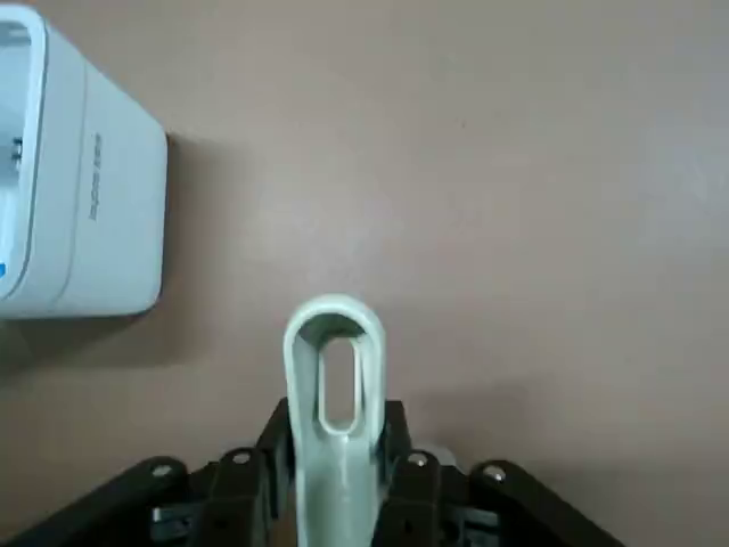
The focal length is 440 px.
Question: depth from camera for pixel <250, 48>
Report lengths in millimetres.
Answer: 331 millimetres

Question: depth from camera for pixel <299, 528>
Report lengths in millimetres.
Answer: 137 millimetres

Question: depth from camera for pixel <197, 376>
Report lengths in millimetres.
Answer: 303 millimetres

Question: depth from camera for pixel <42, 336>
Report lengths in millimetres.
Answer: 320 millimetres

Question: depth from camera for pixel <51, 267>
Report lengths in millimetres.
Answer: 214 millimetres

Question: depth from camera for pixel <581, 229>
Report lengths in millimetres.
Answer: 286 millimetres

